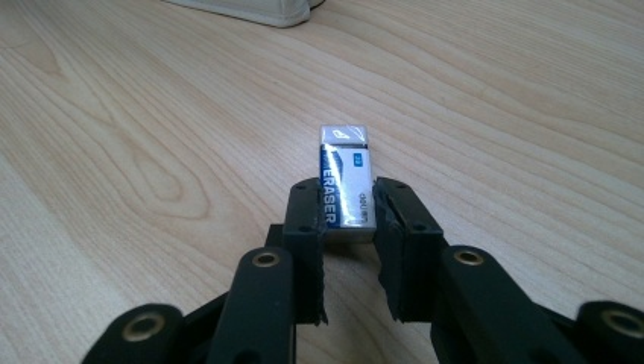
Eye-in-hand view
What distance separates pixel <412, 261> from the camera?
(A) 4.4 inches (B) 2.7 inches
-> B
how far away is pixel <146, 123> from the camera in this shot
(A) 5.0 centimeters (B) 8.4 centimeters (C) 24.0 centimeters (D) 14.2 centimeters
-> D
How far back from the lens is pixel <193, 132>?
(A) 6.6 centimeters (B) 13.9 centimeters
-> B
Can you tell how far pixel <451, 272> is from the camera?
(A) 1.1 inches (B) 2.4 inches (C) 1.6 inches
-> B
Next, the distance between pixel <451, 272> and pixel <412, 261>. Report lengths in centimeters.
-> 1.0 centimeters
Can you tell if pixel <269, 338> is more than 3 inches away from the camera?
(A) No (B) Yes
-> A
